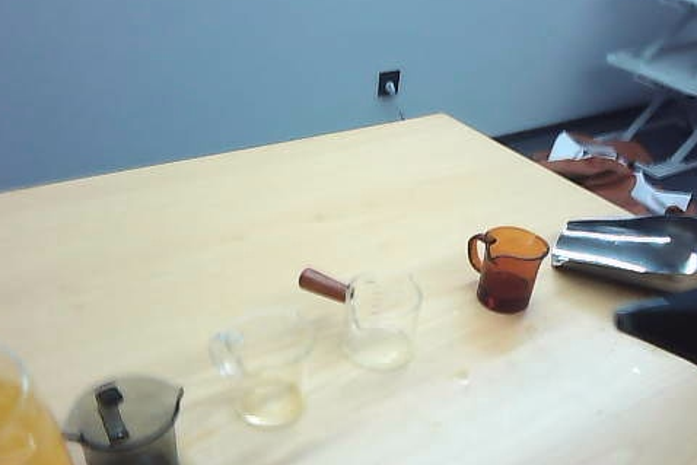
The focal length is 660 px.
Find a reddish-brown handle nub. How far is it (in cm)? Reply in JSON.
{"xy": [317, 283], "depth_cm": 53.8}
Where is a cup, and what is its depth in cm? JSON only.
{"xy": [515, 251], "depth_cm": 59.3}
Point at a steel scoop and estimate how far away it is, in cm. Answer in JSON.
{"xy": [667, 254], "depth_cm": 66.7}
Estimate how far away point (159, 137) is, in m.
1.939
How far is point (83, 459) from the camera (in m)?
0.399
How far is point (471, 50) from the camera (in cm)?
251.1
